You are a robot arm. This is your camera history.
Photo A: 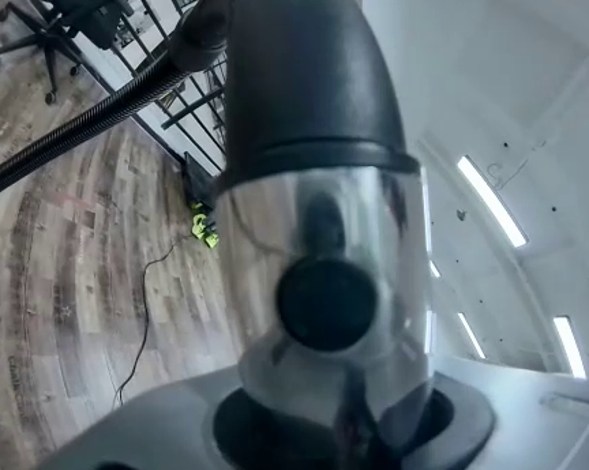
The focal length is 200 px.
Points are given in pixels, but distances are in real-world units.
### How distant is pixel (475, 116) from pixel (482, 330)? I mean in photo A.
about 4.72 m

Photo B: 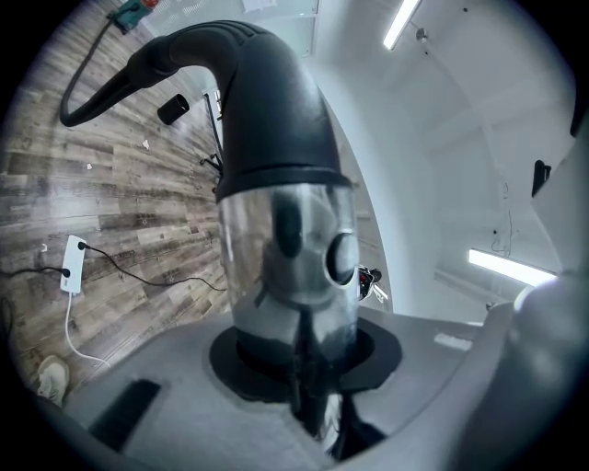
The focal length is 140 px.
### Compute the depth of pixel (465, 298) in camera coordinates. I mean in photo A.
about 3.64 m

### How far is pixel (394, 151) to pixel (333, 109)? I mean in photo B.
about 1.32 m

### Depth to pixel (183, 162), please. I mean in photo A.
about 2.03 m

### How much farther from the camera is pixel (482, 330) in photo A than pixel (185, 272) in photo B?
2.53 m

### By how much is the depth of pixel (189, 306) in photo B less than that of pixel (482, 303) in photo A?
2.38 m

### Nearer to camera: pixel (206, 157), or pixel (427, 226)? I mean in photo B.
pixel (206, 157)

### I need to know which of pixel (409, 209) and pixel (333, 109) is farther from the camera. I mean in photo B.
pixel (409, 209)

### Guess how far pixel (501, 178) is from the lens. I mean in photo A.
about 1.93 m

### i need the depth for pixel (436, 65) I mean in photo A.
about 1.87 m

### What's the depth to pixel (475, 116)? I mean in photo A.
about 1.94 m

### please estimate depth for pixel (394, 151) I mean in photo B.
about 2.02 m

